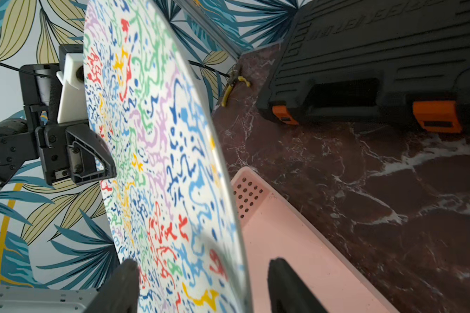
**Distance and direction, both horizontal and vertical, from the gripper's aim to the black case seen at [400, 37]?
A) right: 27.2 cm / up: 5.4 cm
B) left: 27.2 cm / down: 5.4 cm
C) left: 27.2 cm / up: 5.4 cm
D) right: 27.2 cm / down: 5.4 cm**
A

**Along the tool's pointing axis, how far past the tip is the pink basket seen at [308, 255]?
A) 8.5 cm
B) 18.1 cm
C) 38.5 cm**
B

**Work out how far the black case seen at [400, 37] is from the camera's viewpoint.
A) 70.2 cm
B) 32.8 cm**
B

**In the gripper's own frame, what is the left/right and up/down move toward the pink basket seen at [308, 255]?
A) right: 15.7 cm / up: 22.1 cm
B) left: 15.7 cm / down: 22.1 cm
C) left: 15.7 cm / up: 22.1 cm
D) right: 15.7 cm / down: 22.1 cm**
D

